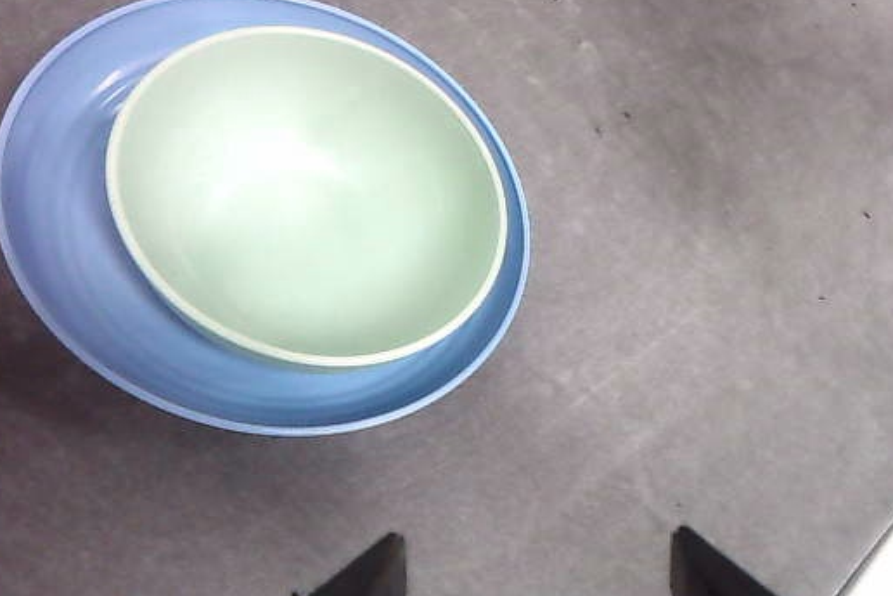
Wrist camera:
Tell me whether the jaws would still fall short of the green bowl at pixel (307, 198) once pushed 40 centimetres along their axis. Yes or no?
No

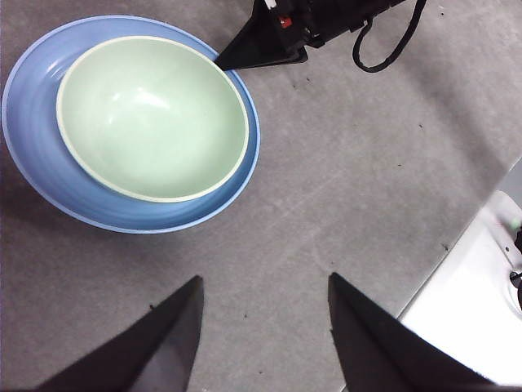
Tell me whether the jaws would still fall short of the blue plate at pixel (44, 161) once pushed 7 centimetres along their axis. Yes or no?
Yes

